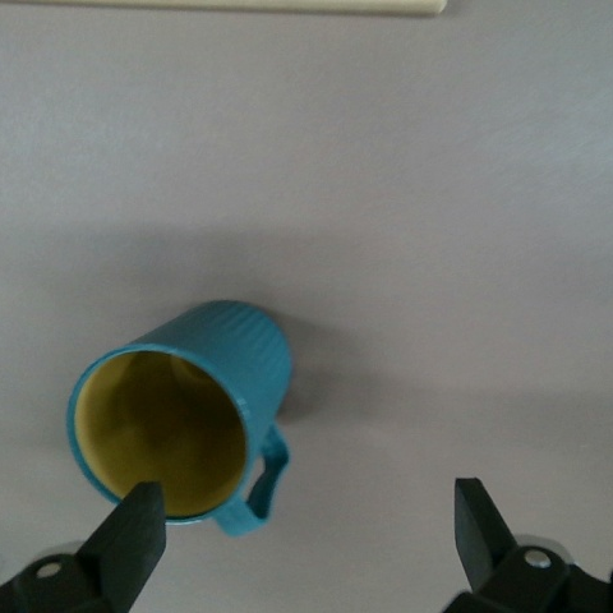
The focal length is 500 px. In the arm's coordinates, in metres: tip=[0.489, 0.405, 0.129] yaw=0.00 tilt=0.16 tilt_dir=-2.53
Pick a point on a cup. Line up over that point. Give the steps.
Cup: at (179, 410)
Where the gripper would land: (350, 365)
Offset right in the image ≈ -0.092 m
Offset up in the image ≈ -0.019 m
Image right, in the arm's axes = (cos(yaw), sin(yaw)) = (cos(0.00), sin(0.00)) = (1.000, 0.000)
Image up, in the arm's axes = (-sin(yaw), cos(yaw)) = (0.000, 1.000)
Move = offset right × image right + offset up × image up = -0.092 × (1.000, 0.000) + (-0.019) × (0.000, 1.000) = (-0.092, -0.019) m
New position = tip + move = (0.489, 0.405) + (-0.092, -0.019) = (0.397, 0.386) m
Length of the move = √((-0.092)² + (-0.019)²) = 0.094 m
Lined up before the move (within 0.02 m)? 0.094 ≥ 0.02, so no
